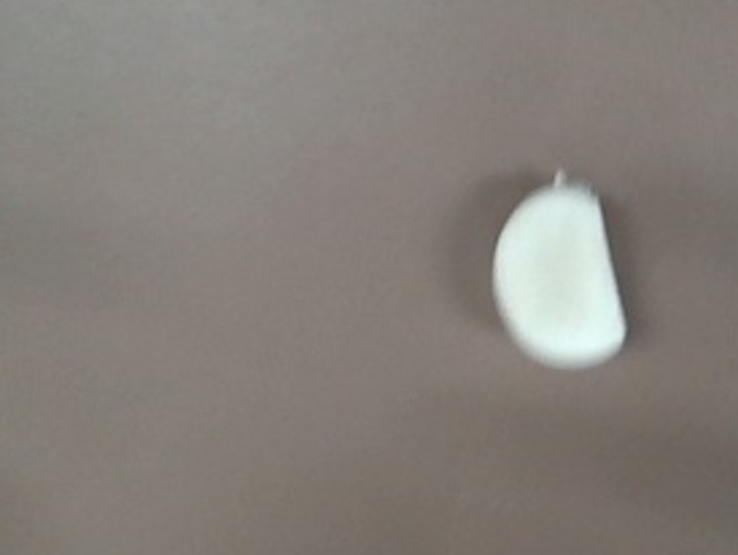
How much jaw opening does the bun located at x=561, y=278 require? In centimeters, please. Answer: about 4.4 cm
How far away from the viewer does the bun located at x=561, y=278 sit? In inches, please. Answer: about 14.5 in
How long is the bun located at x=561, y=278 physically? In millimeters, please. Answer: about 64 mm
